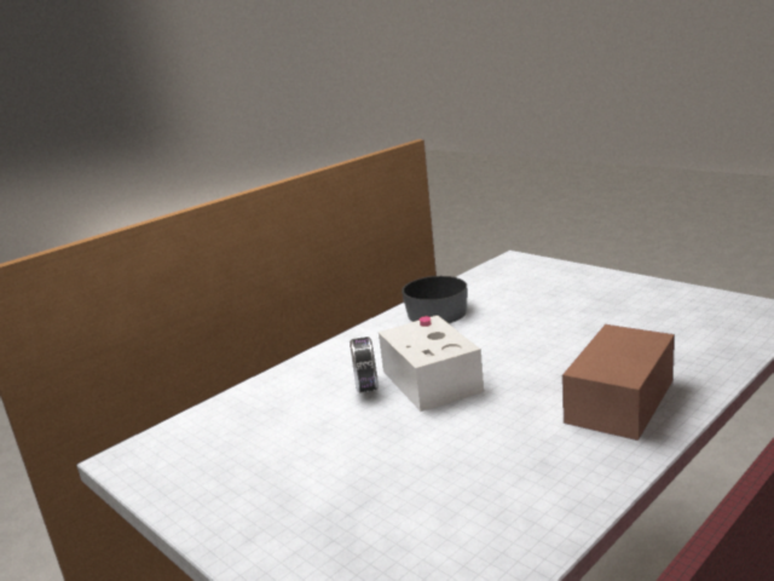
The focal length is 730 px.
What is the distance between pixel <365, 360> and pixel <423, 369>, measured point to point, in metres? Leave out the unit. 0.097
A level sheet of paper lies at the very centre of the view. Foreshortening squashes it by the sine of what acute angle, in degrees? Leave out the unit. 21
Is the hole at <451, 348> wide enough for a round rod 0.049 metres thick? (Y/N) N
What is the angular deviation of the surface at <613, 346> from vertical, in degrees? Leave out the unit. 90
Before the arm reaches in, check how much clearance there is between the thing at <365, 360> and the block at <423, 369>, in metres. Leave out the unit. 0.015
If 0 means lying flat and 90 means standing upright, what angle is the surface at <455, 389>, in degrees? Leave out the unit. 90
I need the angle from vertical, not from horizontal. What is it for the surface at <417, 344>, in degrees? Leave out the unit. 90
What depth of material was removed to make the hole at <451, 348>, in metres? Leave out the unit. 0.005
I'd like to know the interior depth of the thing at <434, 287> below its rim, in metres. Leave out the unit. 0.047
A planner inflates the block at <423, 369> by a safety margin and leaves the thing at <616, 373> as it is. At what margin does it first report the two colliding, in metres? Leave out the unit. 0.138
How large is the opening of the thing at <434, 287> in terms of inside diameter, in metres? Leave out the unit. 0.117
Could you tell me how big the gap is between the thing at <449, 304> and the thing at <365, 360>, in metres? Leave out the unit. 0.191
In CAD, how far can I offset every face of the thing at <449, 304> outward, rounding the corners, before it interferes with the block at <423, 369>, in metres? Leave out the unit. 0.113
